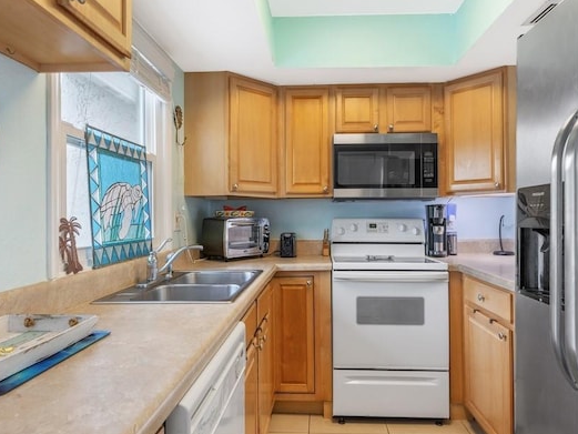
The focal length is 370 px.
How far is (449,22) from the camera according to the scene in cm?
226

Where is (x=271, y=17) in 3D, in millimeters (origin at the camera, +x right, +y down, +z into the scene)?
(-107, -1237, 2279)

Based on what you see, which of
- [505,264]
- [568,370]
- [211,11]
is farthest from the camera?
[505,264]

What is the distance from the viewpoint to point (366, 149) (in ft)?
8.17

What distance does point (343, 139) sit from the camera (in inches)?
98.6

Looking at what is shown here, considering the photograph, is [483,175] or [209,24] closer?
[209,24]

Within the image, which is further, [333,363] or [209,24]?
[333,363]

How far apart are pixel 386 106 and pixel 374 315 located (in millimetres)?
1418

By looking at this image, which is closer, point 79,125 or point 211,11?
point 79,125

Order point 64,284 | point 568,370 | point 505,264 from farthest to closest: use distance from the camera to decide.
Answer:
point 505,264 → point 64,284 → point 568,370

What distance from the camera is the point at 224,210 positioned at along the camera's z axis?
259cm

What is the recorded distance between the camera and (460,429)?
2.11m

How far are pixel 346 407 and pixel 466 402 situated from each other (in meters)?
0.70

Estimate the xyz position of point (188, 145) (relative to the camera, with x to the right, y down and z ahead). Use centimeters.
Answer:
(-66, -47, 246)

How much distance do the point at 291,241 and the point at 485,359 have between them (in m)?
1.39

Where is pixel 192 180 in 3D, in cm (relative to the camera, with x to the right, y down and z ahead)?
(-63, -24, 246)

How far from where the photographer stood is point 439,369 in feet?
7.04

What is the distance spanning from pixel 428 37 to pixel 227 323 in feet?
6.99

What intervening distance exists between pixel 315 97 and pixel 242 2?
104 centimetres

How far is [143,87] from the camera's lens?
1.95 meters

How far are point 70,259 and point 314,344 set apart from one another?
58.1 inches

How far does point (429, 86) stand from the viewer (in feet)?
8.23

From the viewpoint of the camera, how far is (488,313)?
1854 mm
